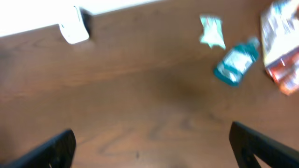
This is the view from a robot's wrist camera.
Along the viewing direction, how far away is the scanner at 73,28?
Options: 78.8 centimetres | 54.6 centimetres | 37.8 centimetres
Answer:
54.6 centimetres
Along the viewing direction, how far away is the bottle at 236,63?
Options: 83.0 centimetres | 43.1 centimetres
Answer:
43.1 centimetres
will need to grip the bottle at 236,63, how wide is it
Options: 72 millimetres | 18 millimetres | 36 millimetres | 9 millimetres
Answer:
72 millimetres
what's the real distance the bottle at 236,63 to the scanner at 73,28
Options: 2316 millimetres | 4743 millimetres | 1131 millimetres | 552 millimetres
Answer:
552 millimetres
